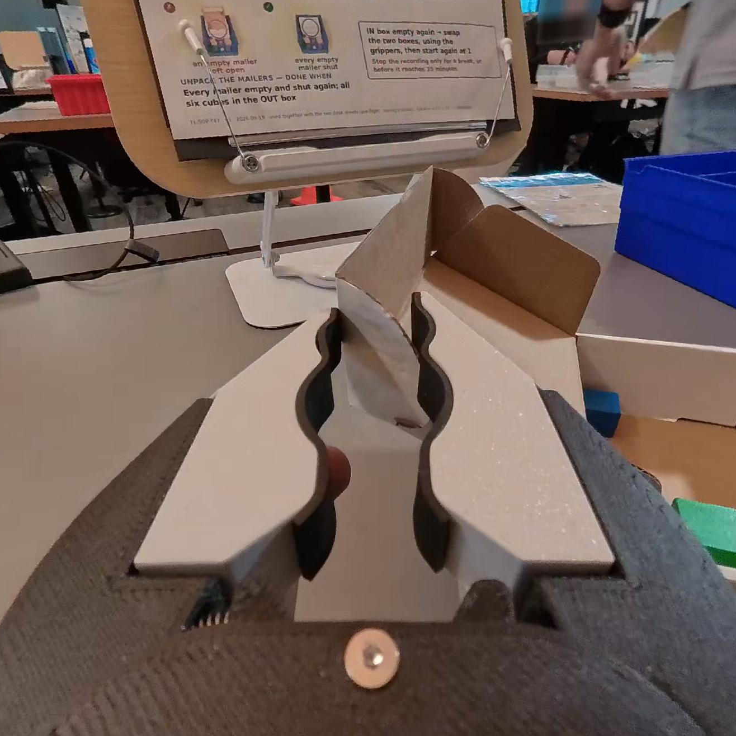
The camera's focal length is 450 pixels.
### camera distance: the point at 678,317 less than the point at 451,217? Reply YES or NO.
NO.

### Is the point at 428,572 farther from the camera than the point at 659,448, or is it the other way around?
The point at 659,448.

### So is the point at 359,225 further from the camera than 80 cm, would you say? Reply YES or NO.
NO.

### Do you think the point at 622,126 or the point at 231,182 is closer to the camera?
The point at 231,182.

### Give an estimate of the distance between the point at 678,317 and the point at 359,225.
40.3 cm.

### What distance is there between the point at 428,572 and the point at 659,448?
16.1 cm.

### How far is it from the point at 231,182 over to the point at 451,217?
16.4 cm.

